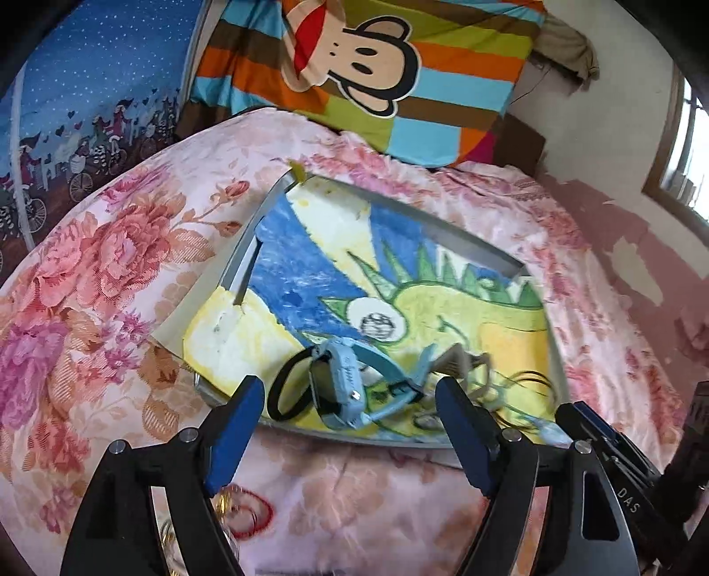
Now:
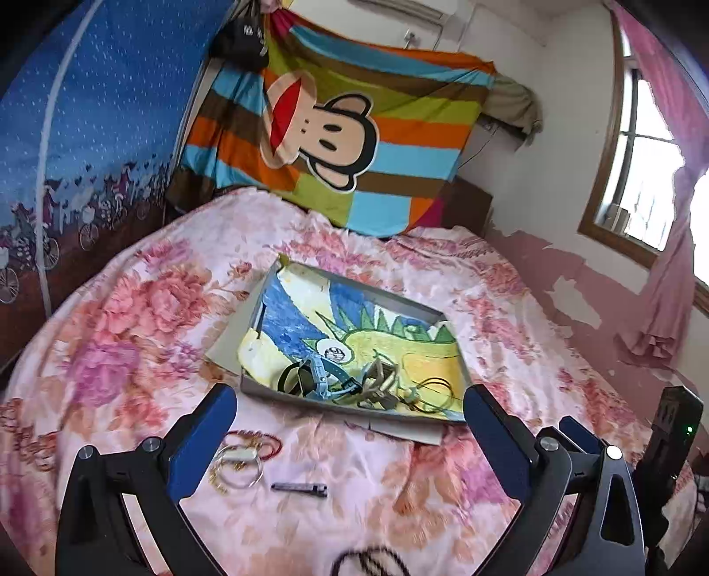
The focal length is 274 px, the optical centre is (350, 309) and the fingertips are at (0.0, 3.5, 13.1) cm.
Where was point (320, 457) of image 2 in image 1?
[342, 522]
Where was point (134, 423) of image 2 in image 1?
[47, 463]
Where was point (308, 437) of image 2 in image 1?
[323, 495]
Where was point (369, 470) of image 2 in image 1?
[421, 530]
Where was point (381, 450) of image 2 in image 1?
[442, 495]
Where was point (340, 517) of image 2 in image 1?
out of view
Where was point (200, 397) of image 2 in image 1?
[136, 416]
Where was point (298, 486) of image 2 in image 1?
[300, 571]
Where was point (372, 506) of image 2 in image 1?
out of view
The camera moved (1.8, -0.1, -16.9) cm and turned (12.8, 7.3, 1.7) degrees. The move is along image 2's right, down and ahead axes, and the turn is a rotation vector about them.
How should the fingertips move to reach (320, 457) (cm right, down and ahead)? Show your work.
In image 1: (342, 522)
Lens distortion: too large to triangulate
Depth: about 26.8 cm
Right of the camera: about -3.3 cm
Down from the camera: about 16.3 cm
Offset = (right, down, depth) - fingertips = (-3.3, 16.3, 26.8) - (0.0, 3.5, 13.1) = (-3.3, 12.8, 13.7) cm
Would the fingertips close on that exact spot? no
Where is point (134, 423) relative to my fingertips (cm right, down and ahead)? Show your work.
In image 1: (47, 463)
Lens distortion: too large to triangulate
Depth: about 18.5 cm
Right of the camera: about -20.9 cm
Down from the camera: about 11.1 cm
Offset = (right, down, depth) - fingertips = (-20.9, 11.1, 18.5) - (0.0, 3.5, 13.1) = (-20.9, 7.6, 5.4) cm
Would the fingertips close on that exact spot? no
